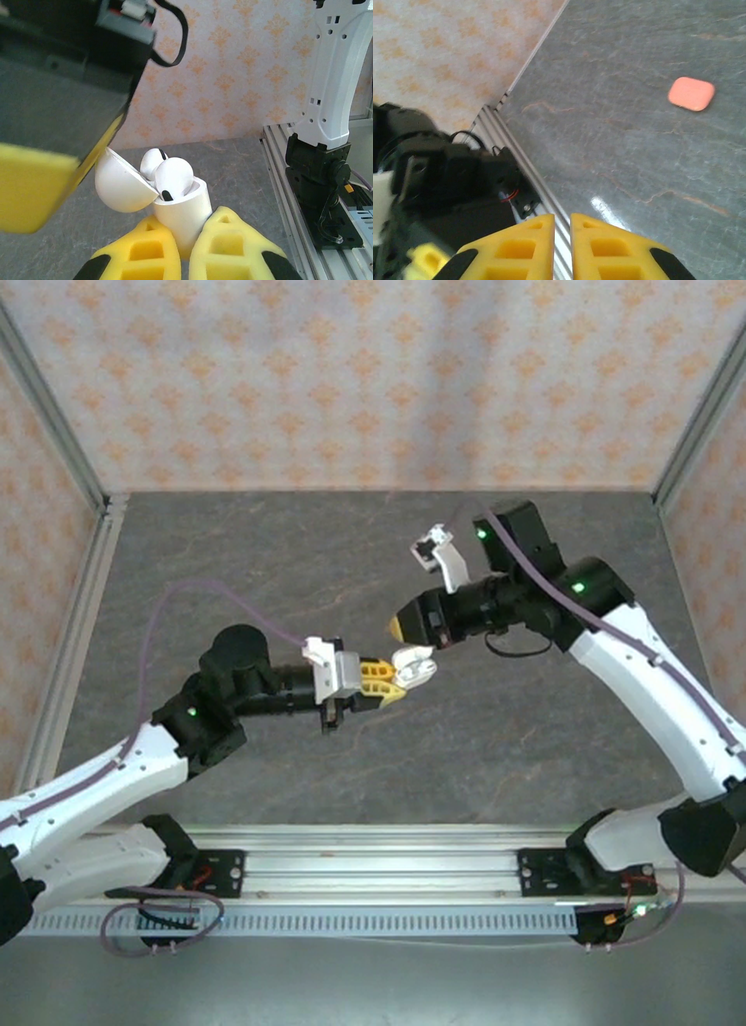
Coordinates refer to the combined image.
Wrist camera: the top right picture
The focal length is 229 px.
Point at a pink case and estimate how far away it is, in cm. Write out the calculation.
Location: (690, 94)
Edges: (687, 109), (695, 78)
Size in pixels = sqrt((695 - 687)^2 + (109 - 78)^2) = 32 px
True size: about 4.7 cm
Depth = focal length * true size / size in pixels = 229 * 4.7 / 32 = 33.6 cm
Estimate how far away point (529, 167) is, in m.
0.549
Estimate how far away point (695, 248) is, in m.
0.308
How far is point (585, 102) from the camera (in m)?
0.490
